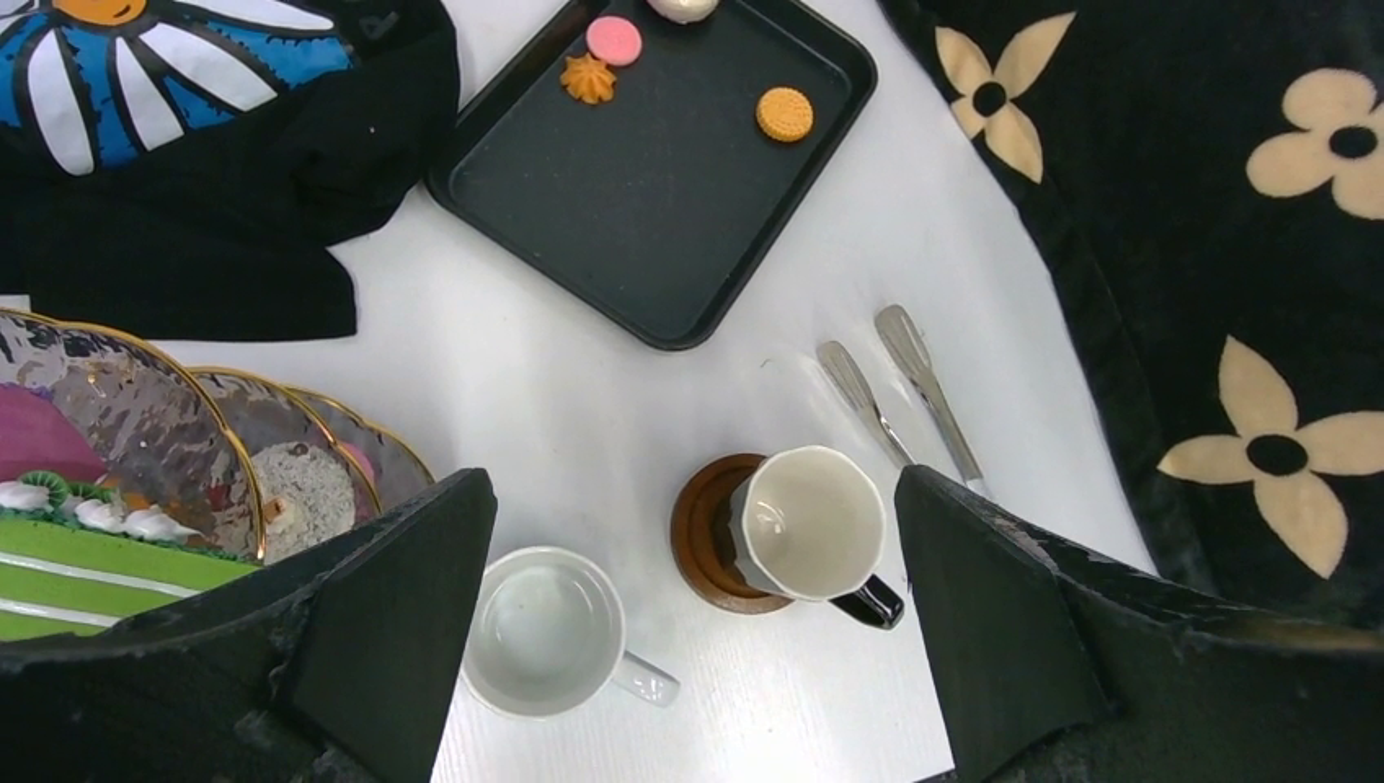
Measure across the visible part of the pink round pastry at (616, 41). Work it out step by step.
Real span ≈ 4.4 cm
Edge pixels: (586, 41), (640, 41)
Span in the image = 640 - 586 = 54 px
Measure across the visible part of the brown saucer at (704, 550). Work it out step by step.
Real span ≈ 10.1 cm
Edge pixels: (711, 464), (738, 613)
Span in the image = sqrt((738 - 711)^2 + (613 - 464)^2) = 151 px
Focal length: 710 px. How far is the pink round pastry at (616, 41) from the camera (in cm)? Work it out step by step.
Distance from the camera = focal length * real span / span in the image = 710 * 4.4 / 54 = 57.9 cm
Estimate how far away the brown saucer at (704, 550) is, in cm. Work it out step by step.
Distance from the camera = focal length * real span / span in the image = 710 * 10.1 / 151 = 47.5 cm
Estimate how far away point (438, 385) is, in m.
0.47
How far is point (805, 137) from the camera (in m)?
0.59
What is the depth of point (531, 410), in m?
0.48
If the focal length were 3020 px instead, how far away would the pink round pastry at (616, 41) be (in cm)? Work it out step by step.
Distance from the camera = focal length * real span / span in the image = 3020 * 4.4 / 54 = 246.1 cm
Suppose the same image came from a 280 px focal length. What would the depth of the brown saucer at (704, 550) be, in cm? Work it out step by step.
Distance from the camera = focal length * real span / span in the image = 280 * 10.1 / 151 = 18.7 cm
